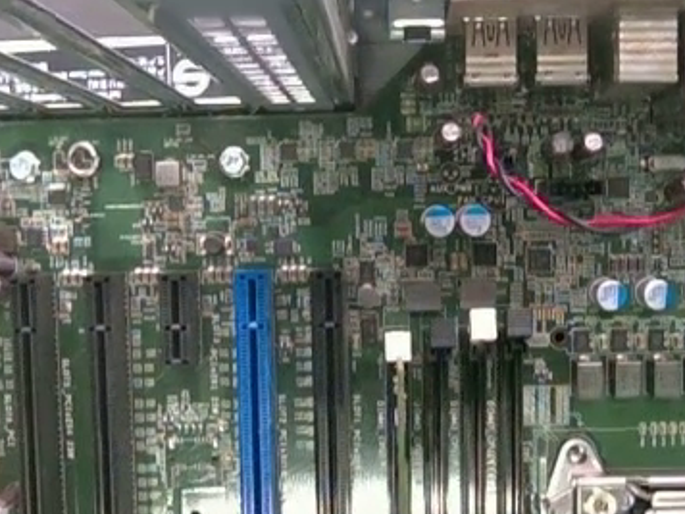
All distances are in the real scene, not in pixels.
straight-line distance pixel <101, 233> to pixel <224, 357>	4.9 cm
straight-line distance pixel <439, 385> to pixel <185, 187>	8.9 cm
straight-line distance pixel <291, 258> to pixel <431, 37>	7.1 cm
pixel <291, 258> depth estimate	21.1 cm
measured depth of pixel <185, 187>	21.3 cm
range to pixel <472, 289>	20.3 cm
